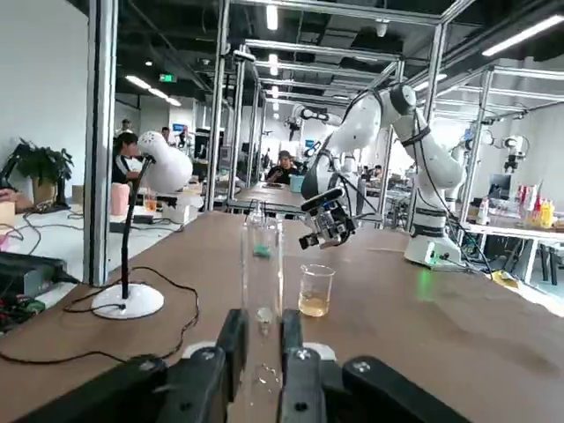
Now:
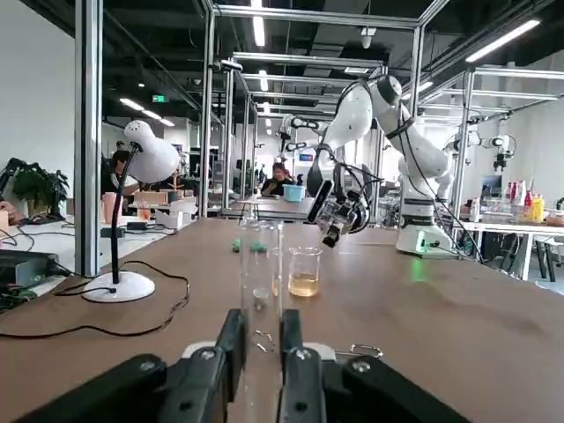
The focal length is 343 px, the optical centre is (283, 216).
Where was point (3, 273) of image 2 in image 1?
[13, 283]
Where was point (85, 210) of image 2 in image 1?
[94, 216]
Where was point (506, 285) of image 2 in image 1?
[516, 308]
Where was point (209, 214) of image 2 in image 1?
[215, 206]
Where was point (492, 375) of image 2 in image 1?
out of view
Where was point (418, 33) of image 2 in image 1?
[439, 30]
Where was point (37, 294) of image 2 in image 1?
[45, 306]
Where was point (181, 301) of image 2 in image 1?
[192, 321]
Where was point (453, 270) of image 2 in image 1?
[462, 286]
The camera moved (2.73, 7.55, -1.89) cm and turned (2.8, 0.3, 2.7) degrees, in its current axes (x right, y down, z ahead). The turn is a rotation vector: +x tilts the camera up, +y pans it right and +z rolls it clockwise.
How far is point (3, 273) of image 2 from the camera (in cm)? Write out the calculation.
Same point in image 1: (13, 283)
Lens distortion: small
Without the rotation = (13, 283) rotated by (-2.8, -0.3, -2.7) degrees = (11, 314)
Parallax in y = 314 - 273 = 41 px
Pixels from centre = 314 - 216 = 98 px
Depth = (focal length * move down - pixels from centre * move ahead) / parallax = (343 * 7.55 - 98 * (-1.89)) / 41 = (2589.65 - (-185.22)) / 41 = 2774.87 / 41 = 67.7 cm
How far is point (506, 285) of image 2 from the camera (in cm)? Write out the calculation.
Same point in image 1: (516, 308)
Lens distortion: small
Without the rotation = (516, 308) rotated by (-2.8, -0.3, -2.7) degrees = (521, 315)
Parallax in y = 315 - 285 = 30 px
Pixels from centre = 315 - 216 = 99 px
Depth = (focal length * move down - pixels from centre * move ahead) / parallax = (343 * 7.55 - 99 * (-1.89)) / 30 = (2589.65 - (-187.11)) / 30 = 2776.76 / 30 = 92.6 cm
